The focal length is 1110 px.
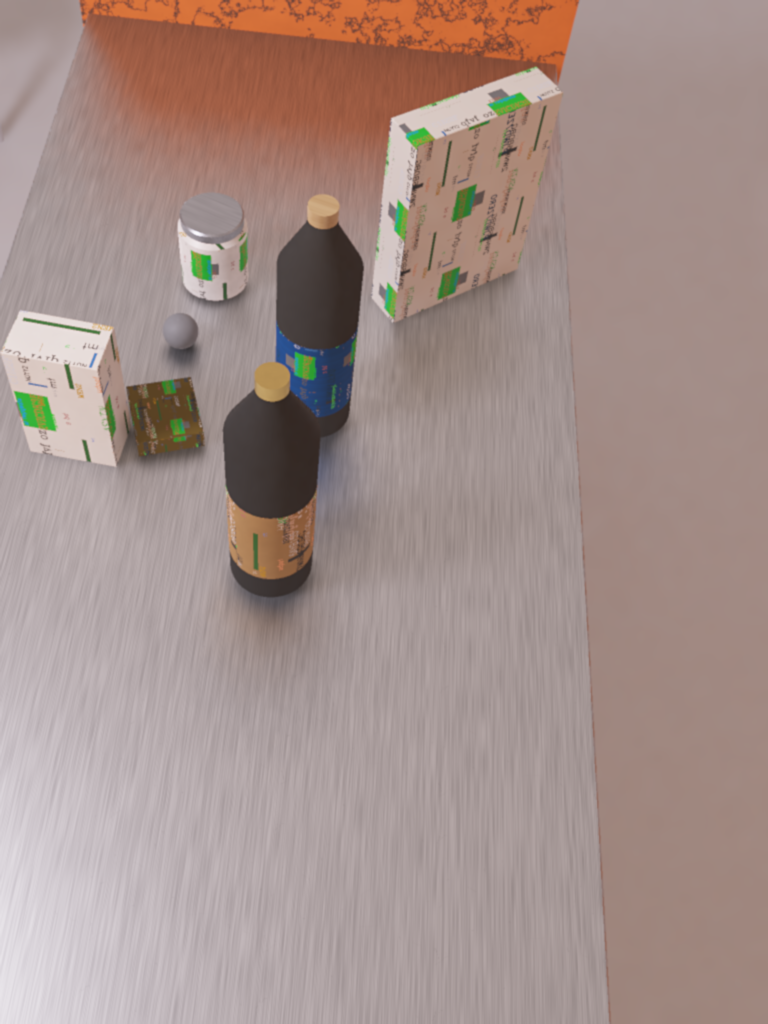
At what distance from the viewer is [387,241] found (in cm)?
131.5

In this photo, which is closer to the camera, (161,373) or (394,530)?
(394,530)

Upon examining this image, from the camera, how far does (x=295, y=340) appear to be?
3.793 feet

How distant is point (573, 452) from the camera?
4.302 ft

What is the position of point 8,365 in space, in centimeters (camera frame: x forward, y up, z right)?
(112.0, 14.8, -37.9)

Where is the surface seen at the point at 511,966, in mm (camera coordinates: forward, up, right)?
(992, -406, 114)

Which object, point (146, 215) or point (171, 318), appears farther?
point (146, 215)

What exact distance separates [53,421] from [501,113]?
1.929ft

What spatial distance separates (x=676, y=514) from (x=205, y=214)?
119.7 centimetres

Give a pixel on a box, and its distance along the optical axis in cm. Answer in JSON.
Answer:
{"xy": [165, 416], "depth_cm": 125.6}

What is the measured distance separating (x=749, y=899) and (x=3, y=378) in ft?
4.470

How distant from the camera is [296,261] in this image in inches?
42.74

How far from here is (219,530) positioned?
47.67 inches

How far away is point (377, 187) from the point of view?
153.0 centimetres

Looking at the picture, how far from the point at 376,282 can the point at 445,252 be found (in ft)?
0.320

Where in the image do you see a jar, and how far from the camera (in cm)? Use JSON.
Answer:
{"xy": [213, 246], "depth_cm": 131.2}

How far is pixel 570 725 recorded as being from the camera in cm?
112.3

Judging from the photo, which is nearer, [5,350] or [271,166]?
[5,350]

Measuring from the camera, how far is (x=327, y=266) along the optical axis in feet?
3.544
